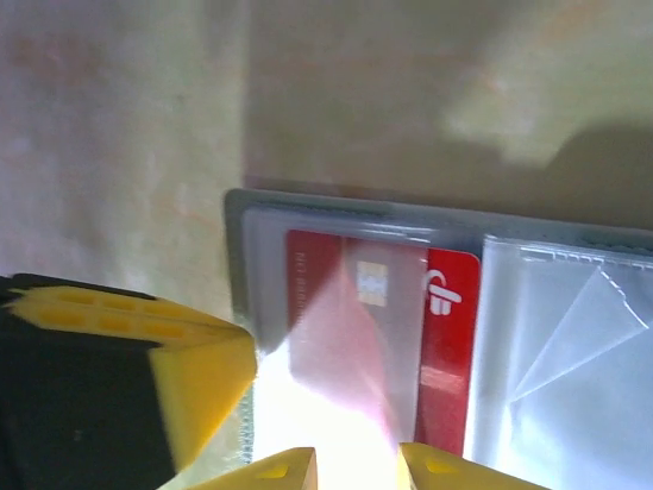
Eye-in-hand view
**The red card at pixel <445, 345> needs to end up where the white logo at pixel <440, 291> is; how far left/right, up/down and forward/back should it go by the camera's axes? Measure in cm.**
left: 0.2, up: 1.2 and back: 0.3

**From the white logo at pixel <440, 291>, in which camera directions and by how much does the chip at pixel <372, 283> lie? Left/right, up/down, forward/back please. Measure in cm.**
left: 1.5, up: 0.2 and forward: 0.9

